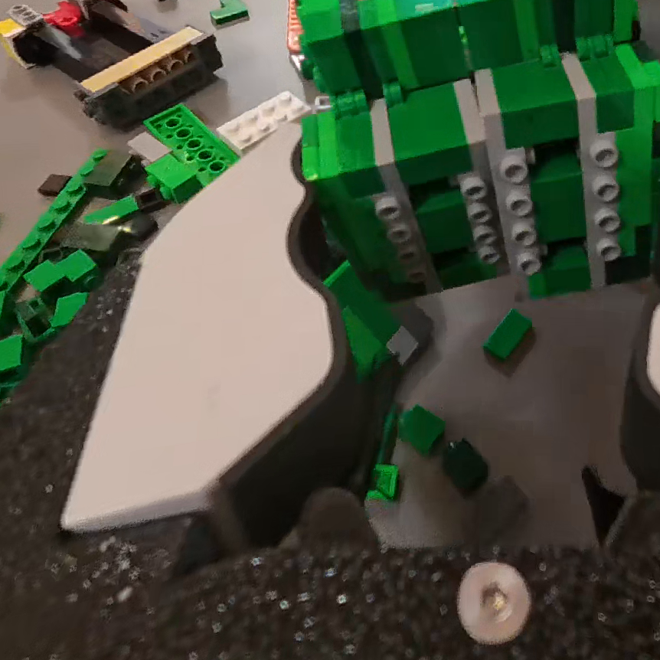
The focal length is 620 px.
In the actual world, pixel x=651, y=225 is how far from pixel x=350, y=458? 7.3 cm
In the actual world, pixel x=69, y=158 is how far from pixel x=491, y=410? 18.1 cm
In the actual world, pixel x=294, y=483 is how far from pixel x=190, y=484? 1.2 cm
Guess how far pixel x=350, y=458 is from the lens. 8.6 cm
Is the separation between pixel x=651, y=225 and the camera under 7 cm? No
